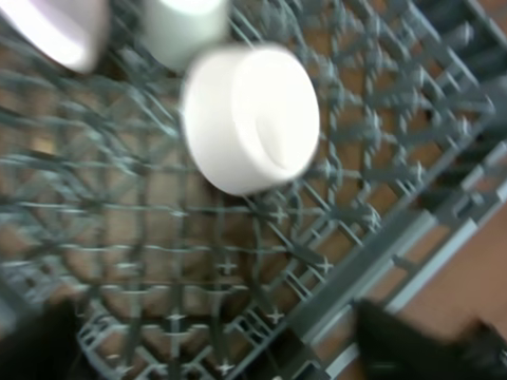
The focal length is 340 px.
Which half of the picture (right or left) would you mask so that the part of the dishwasher rack located at (60, 196) stays visible?
Answer: right
As a diptych made by cutting this image in two, which panel shows the part of the dishwasher rack located at (60, 196), left or right?
Answer: left
